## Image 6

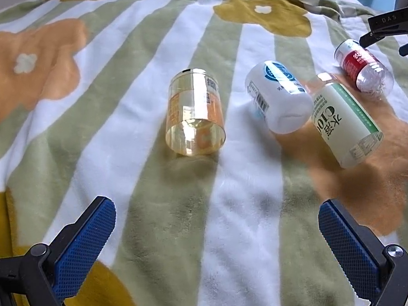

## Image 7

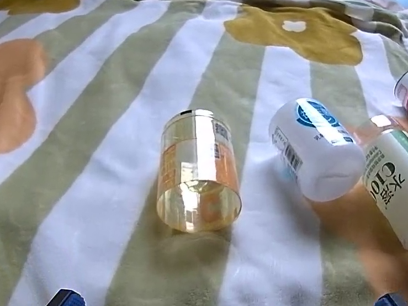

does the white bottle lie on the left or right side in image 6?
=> Right
